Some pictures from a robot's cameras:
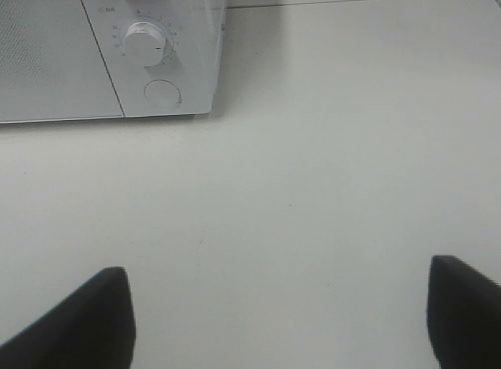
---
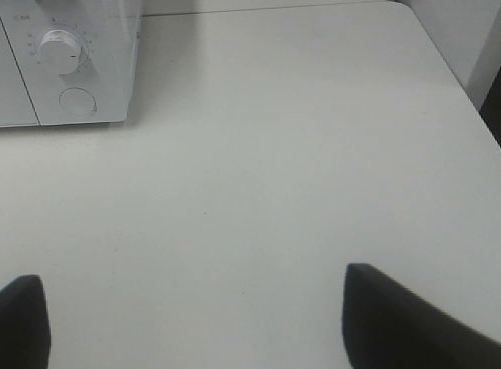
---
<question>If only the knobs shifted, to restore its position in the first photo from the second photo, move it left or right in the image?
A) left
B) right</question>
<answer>B</answer>
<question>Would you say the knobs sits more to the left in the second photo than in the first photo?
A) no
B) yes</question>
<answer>B</answer>
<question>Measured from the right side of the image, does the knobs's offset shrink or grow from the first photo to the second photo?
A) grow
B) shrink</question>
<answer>A</answer>
